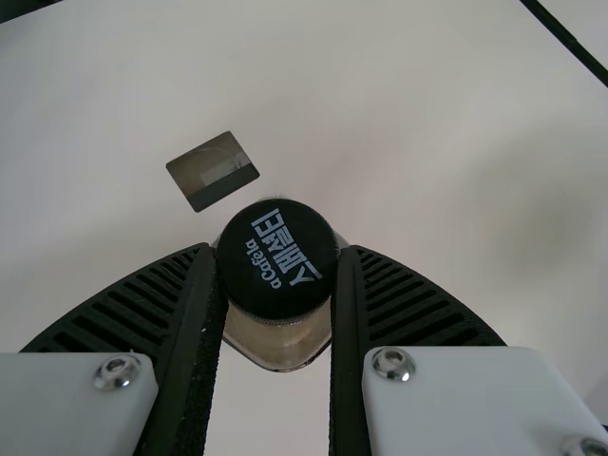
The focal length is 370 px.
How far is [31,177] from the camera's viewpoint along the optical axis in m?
0.290

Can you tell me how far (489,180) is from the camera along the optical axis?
12.96 inches

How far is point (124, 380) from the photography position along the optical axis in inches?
2.55

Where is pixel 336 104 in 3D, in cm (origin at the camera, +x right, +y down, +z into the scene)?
(3.0, -10.8, 33.7)

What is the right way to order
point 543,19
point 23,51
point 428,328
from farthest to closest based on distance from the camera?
1. point 543,19
2. point 23,51
3. point 428,328

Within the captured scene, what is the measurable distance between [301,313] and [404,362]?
50mm

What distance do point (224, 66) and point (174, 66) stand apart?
4.5 cm

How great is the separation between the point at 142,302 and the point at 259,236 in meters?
0.041

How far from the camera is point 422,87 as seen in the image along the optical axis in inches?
13.87

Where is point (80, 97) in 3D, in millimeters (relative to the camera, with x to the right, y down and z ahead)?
(-192, -107, 315)

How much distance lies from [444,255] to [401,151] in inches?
3.84

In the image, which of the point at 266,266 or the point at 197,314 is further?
the point at 266,266

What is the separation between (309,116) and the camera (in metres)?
0.331

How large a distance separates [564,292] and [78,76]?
454mm

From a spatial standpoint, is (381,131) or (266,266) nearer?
(266,266)

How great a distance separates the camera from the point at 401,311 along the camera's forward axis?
0.300ft

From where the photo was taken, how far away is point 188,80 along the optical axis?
331mm

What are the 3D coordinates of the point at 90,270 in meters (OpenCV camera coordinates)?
(-0.159, 0.036, 0.273)

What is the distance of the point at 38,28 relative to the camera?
1.088 feet

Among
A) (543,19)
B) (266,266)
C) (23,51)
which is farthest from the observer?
(543,19)

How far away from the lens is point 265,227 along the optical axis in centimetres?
12.1

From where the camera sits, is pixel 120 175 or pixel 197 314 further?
pixel 120 175

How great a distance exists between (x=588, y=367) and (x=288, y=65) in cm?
35.7
